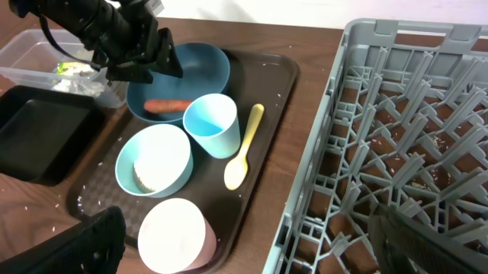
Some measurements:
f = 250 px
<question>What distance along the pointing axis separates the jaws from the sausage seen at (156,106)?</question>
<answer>Around 36.1 centimetres to go.</answer>
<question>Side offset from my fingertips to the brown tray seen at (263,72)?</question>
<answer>Probably 4.0 centimetres right.</answer>
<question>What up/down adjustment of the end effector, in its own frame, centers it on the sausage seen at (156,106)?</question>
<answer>It's 6.7 centimetres down in the gripper's frame.</answer>
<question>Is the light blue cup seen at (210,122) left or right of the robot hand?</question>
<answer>I'd say left.</answer>
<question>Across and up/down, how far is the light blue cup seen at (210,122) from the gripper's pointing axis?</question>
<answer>Go 5.0 centimetres left and 7.2 centimetres down.</answer>
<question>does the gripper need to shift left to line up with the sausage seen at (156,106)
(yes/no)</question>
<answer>Yes</answer>
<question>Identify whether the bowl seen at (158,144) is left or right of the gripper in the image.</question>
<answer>Looks like left.</answer>
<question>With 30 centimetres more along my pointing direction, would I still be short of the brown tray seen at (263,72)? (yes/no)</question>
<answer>Yes</answer>
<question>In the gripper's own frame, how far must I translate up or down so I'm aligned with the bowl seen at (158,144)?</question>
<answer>Move the gripper 11.2 centimetres down.</answer>
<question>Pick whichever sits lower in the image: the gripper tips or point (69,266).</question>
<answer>Point (69,266) is lower in the image.</answer>
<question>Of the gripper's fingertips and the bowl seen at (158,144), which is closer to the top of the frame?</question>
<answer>The bowl seen at (158,144) is closer to the top edge than the gripper's fingertips.</answer>
